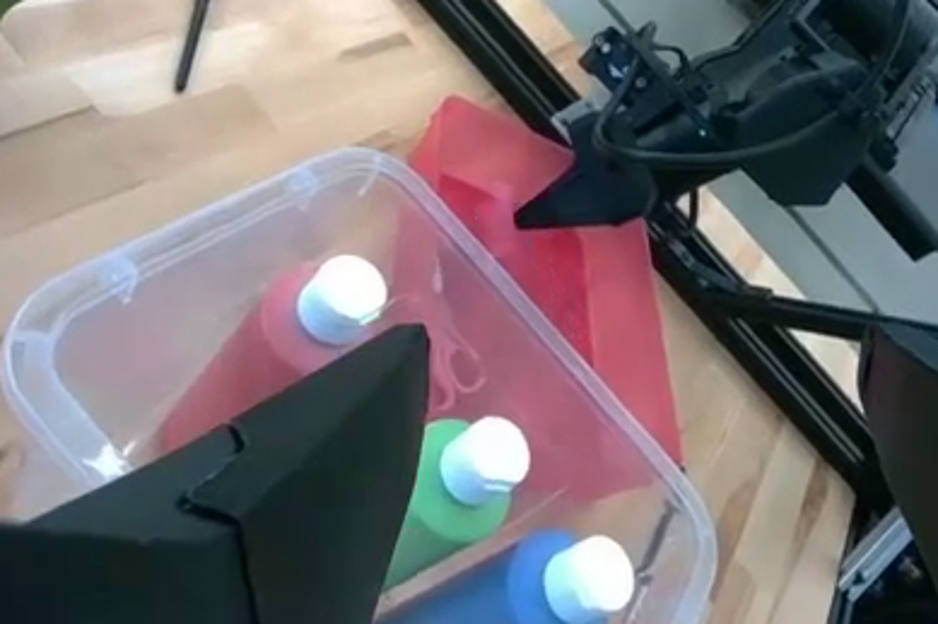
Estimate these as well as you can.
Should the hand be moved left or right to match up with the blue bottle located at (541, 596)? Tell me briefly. Left, as far as I can tell.
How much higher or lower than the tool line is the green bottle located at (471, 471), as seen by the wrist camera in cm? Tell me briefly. I'd say 12.9cm down.
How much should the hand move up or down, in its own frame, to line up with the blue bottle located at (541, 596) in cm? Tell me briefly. 17.8cm down in the tool frame.
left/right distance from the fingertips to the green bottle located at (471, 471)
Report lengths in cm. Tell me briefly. About 5.0cm left.
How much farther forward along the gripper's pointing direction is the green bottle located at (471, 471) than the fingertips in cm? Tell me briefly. Close to 13.9cm.
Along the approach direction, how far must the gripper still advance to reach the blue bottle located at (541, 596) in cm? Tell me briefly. 12.9cm from the fingertips.
